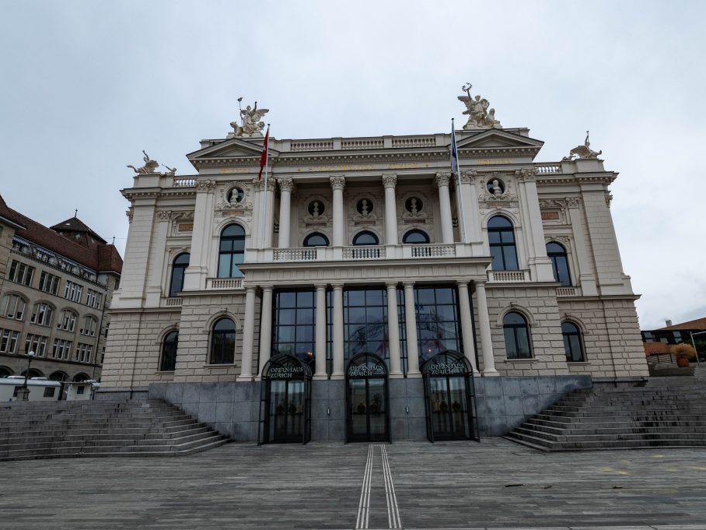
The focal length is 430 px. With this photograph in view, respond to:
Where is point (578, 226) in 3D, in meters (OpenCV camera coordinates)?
(16.82, -2.91, 31.55)

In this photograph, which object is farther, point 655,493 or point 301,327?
point 301,327

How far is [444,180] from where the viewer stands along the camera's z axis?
2954 cm

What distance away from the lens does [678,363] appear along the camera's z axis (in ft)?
116

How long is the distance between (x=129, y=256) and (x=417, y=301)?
22.2 meters

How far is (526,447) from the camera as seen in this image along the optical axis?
1737 centimetres

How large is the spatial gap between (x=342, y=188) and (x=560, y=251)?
16.8 metres

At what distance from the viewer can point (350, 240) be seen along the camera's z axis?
3066 cm

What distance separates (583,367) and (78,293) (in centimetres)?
6004

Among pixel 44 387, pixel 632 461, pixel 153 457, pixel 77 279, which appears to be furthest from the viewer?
pixel 77 279

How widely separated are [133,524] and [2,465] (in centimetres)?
1143

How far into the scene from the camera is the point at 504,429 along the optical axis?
2167cm

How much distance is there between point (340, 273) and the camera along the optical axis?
2425 centimetres

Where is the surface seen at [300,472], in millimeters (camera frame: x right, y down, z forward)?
(-1540, 6089, 12584)

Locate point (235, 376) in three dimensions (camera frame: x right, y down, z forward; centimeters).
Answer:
(-724, 689, 2655)

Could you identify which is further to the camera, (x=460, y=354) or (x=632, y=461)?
(x=460, y=354)

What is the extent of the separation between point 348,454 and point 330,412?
216 inches

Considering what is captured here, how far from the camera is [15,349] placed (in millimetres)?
47351

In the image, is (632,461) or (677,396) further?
(677,396)

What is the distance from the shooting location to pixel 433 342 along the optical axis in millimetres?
23944

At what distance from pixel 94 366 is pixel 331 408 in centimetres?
5069

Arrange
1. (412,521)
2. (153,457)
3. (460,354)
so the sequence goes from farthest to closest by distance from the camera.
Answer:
(460,354) > (153,457) > (412,521)

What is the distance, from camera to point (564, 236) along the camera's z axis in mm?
31551
